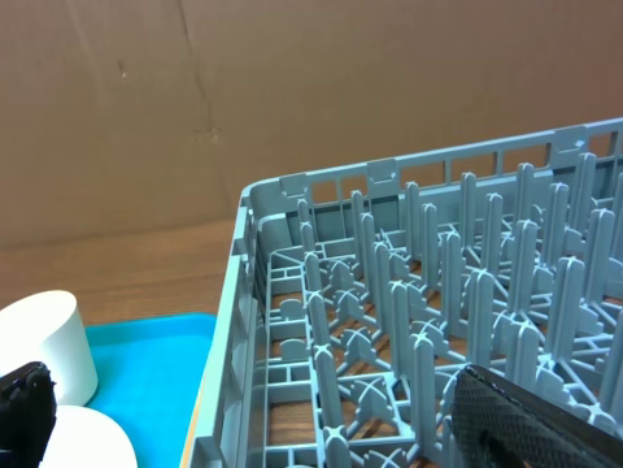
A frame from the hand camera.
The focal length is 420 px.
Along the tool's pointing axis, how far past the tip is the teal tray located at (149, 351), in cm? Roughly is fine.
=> roughly 25 cm
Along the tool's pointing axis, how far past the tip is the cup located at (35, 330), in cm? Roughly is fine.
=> roughly 18 cm
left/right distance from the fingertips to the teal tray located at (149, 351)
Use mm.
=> left 99 mm
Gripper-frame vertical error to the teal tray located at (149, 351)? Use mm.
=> down 199 mm
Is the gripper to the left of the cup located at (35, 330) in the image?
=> no
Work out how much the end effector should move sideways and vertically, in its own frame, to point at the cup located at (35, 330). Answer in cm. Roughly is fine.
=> left 16 cm; down 13 cm
